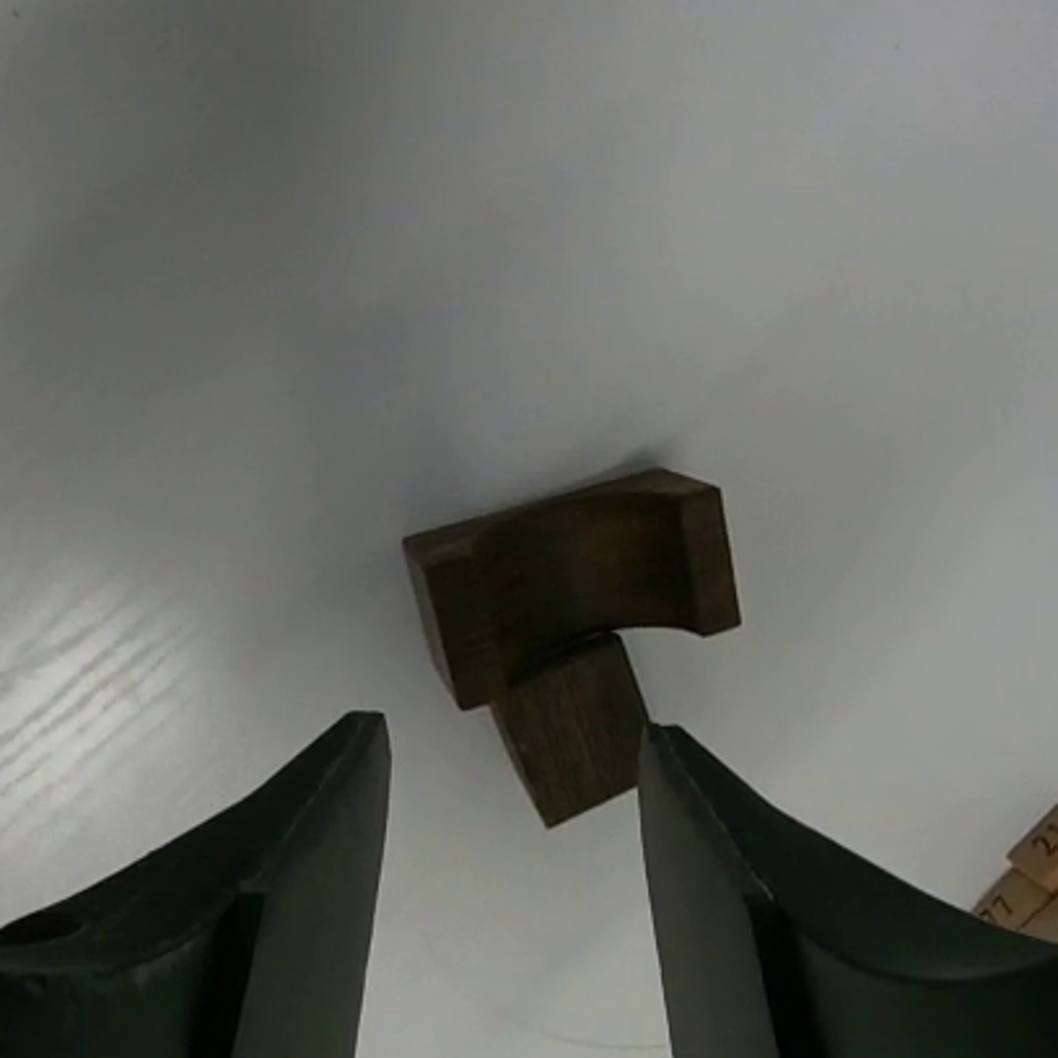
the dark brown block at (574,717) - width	3.0 centimeters
